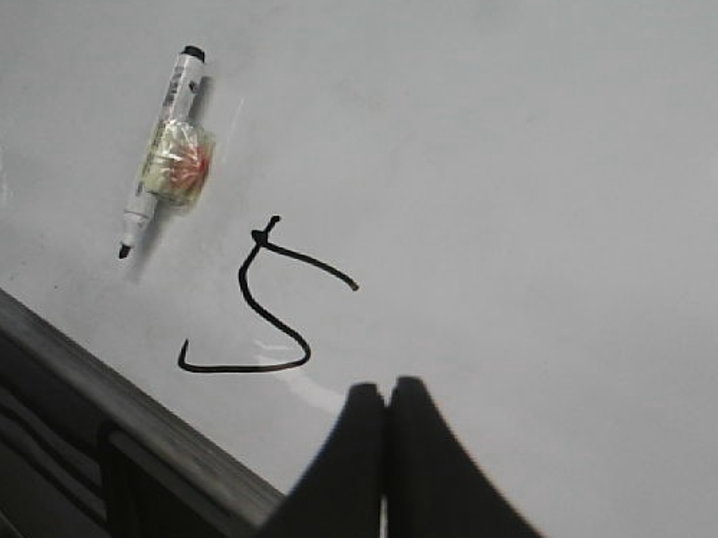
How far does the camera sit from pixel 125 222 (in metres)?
0.41

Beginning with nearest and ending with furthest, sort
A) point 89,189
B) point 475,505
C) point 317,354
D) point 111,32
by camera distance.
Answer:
point 475,505, point 317,354, point 89,189, point 111,32

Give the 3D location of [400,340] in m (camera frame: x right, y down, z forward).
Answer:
(0.019, 0.033, 0.327)

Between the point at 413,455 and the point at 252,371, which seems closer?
the point at 413,455

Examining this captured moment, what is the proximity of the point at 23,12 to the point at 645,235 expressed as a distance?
49.3 cm

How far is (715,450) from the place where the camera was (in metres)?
0.26

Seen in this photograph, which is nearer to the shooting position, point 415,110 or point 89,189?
point 415,110

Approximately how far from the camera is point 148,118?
450mm

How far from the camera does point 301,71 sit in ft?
1.32

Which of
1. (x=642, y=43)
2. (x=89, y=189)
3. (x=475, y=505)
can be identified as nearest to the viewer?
(x=475, y=505)

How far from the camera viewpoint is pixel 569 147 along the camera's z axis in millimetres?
312

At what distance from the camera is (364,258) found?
0.35 metres

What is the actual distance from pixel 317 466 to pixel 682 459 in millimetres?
218

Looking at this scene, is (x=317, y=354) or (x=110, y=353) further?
(x=110, y=353)

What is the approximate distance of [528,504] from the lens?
28.3 centimetres

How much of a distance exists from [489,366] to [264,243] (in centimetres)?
14.2

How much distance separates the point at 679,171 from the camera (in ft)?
0.94

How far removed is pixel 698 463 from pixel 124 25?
438 mm

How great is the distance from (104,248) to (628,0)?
12.60 inches

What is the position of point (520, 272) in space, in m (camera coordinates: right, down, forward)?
(0.071, 0.002, 0.308)

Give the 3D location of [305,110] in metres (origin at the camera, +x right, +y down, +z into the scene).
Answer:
(-0.030, -0.089, 0.391)

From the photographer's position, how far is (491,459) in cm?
29.5

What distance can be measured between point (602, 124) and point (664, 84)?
30 mm
